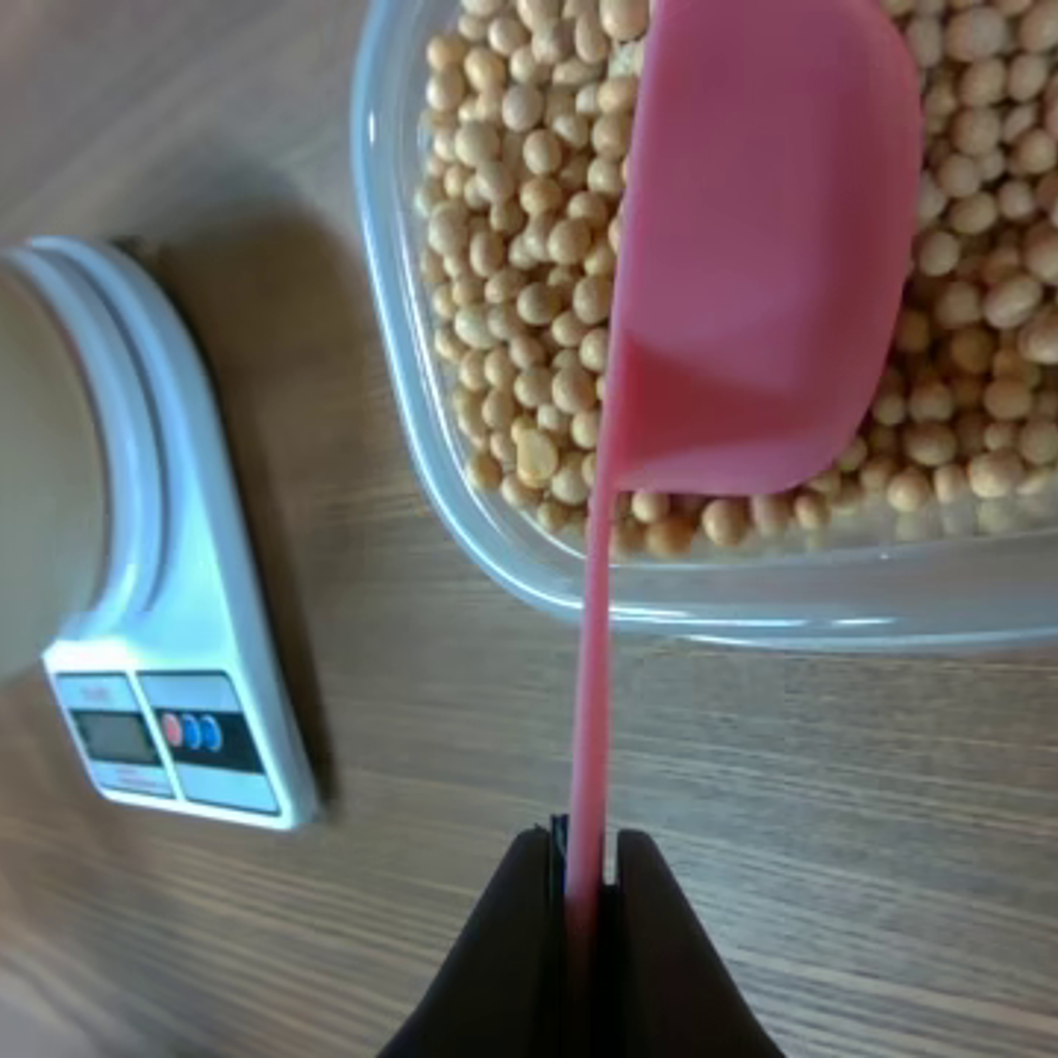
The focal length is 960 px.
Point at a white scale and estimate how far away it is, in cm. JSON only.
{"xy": [163, 659], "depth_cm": 33.9}
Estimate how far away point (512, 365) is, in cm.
15.5
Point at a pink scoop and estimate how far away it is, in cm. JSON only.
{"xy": [777, 148], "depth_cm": 11.5}
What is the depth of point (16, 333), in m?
0.280
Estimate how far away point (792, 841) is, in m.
0.221
